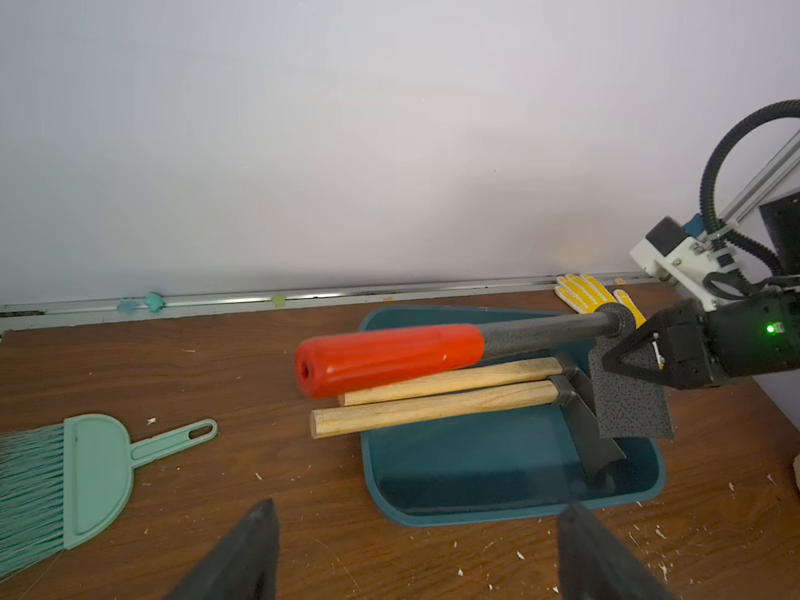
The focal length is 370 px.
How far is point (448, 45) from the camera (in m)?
0.365
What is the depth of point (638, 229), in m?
0.686
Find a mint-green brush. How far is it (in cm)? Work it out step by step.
Location: (54, 475)
Edge pixels: (55, 424), (102, 530)
Apparent size = √((102 - 55)² + (530 - 424)²) = 116 px
Real size ≈ 11.6 cm
Depth = focal length · real size / apparent size = 370 · 11.6 / 116 = 37.0 cm
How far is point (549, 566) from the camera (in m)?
0.397
